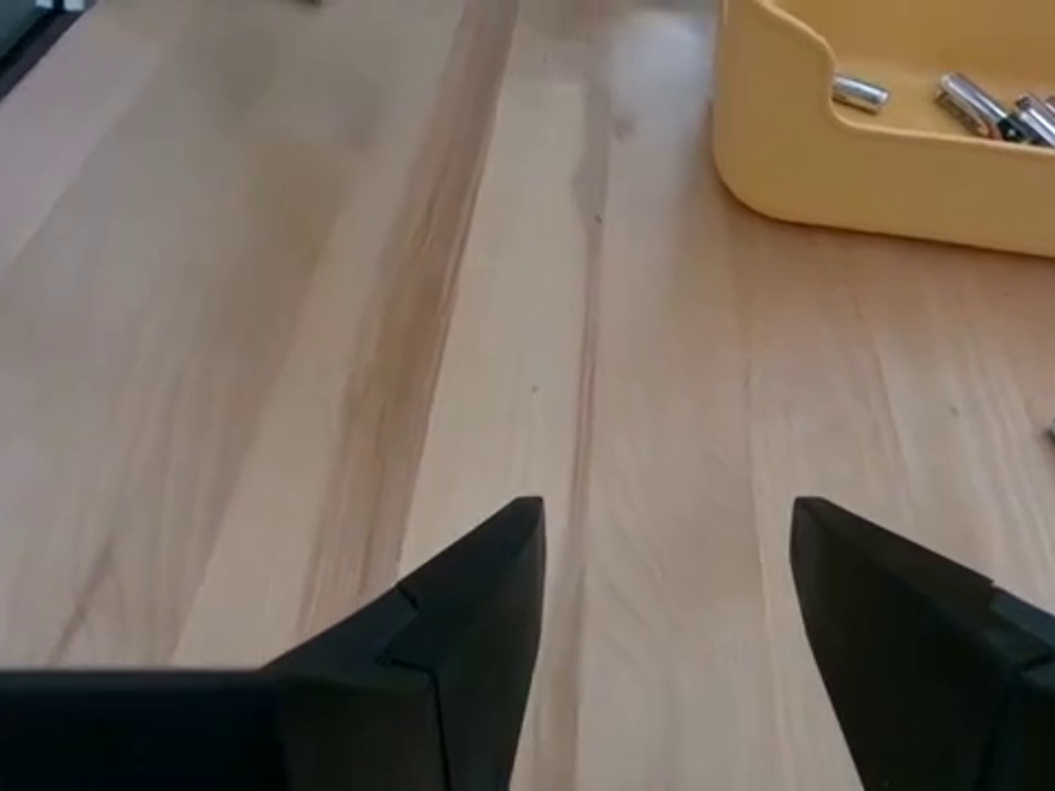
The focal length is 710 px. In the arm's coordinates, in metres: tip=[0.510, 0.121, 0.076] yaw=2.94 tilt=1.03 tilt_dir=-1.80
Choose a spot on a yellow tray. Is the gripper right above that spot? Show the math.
Yellow tray: pixel (998, 110)
Going straight down, the gripper lands at: (633, 672)
Error right in the picture ≈ 0.160 m
Error up in the picture ≈ 0.234 m
Picture right, in the arm's axes = (cos(yaw), sin(yaw)) = (cos(2.94), sin(2.94)) = (-0.980, 0.200)
Picture up, in the arm's axes = (-sin(yaw), cos(yaw)) = (-0.200, -0.980)
Move = error right · picture right + error up · picture up = 0.160 · (-0.980, 0.200) + 0.234 · (-0.200, -0.980) = (-0.204, -0.197) m
New position = tip + move = (0.510, 0.121) + (-0.204, -0.197) = (0.306, -0.076) m
Length of the move = √((-0.204)² + (-0.197)²) = 0.284 m
Lined up (within 0.02 m)? 0.284 ≥ 0.02, so no
